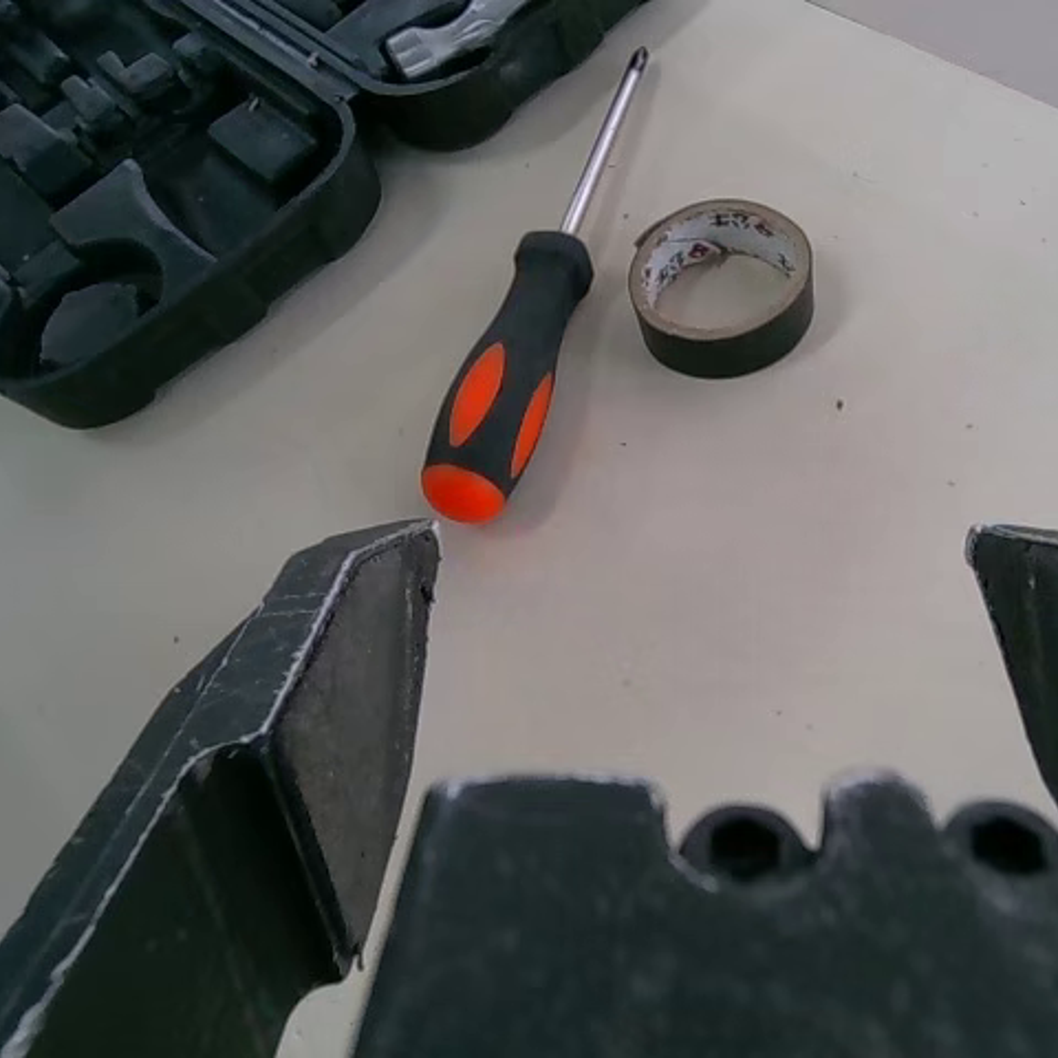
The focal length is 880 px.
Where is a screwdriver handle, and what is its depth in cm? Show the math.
Pixel: (492, 417)
Endpoints: (468, 359), (552, 394)
Size in the image = sqrt((552 - 468)^2 + (394 - 359)^2) = 91 px
True size: about 2.4 cm
Distance from the camera = focal length * true size / size in the image = 880 * 2.4 / 91 = 23.2 cm
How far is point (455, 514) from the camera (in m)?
0.221
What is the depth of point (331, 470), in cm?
25.3
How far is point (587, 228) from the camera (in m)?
0.279
